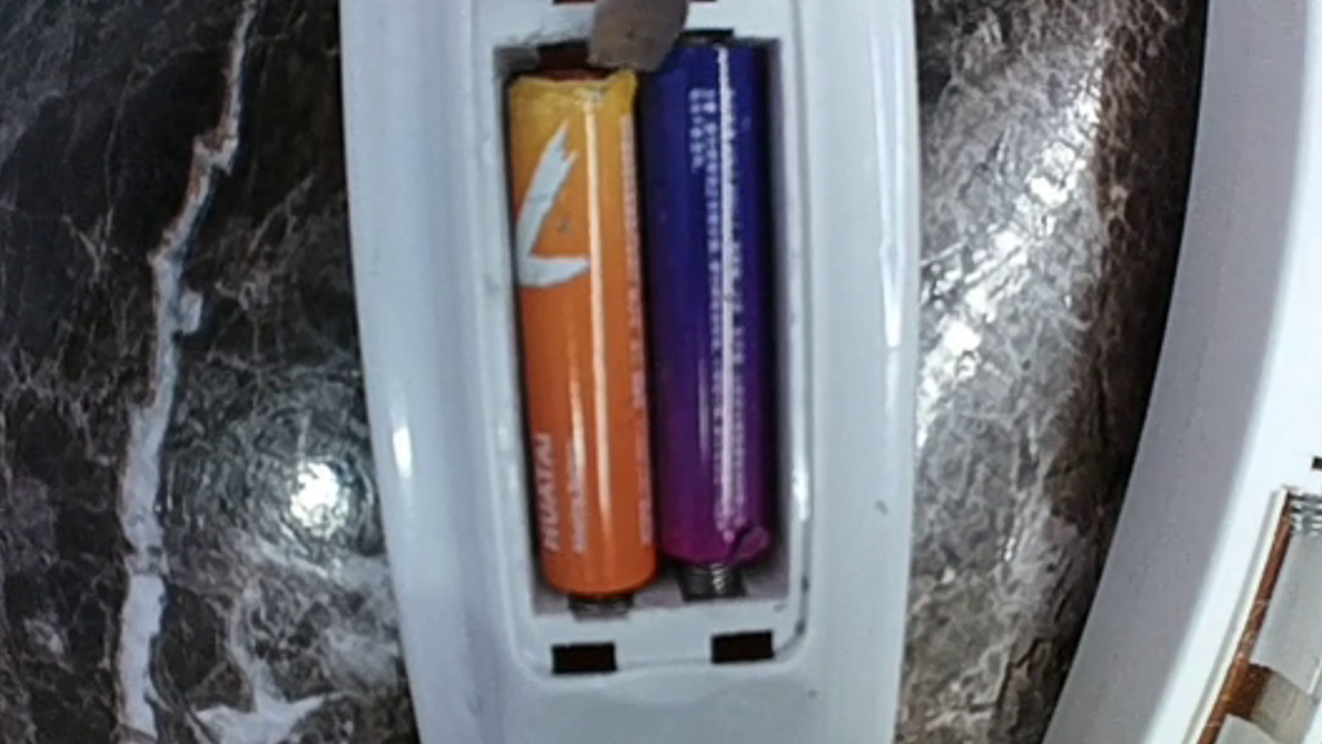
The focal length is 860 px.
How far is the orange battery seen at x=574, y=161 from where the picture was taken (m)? It's 0.065 m away.
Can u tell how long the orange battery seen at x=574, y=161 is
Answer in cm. 4.3 cm or so.
